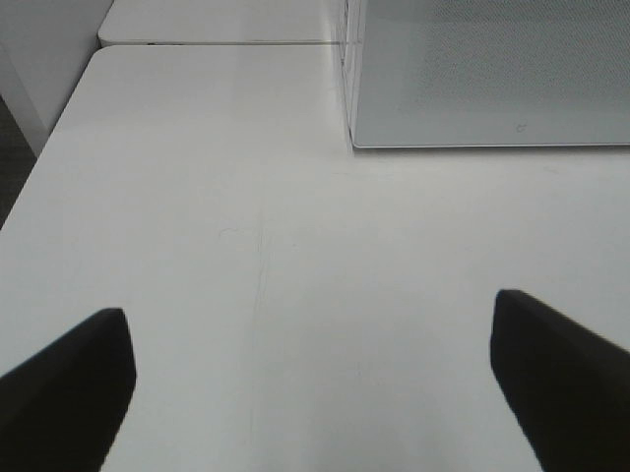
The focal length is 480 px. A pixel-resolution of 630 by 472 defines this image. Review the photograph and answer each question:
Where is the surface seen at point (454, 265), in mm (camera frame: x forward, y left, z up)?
(454, -131, -47)

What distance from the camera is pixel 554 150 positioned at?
558 mm

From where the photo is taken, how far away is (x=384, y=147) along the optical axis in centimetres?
53.9

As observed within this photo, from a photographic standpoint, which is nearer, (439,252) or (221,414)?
(221,414)

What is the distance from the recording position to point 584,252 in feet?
1.514

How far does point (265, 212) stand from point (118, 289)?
0.155 metres

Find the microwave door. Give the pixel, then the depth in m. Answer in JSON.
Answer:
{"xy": [492, 69], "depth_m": 0.467}

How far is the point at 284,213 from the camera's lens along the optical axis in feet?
1.633

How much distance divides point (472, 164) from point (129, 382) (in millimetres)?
489

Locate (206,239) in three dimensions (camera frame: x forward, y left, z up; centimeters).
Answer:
(47.5, 10.5, -2.4)

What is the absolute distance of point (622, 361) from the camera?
85mm

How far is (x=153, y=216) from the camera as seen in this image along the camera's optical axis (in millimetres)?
495

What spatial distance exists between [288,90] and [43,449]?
597 millimetres

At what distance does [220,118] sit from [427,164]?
0.258m

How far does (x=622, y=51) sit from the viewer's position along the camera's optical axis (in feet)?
1.489

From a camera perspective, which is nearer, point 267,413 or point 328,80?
point 267,413

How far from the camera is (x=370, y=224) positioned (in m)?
0.488

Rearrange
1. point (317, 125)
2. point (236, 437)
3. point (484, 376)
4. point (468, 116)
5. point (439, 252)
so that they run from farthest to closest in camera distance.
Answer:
point (317, 125), point (468, 116), point (439, 252), point (484, 376), point (236, 437)
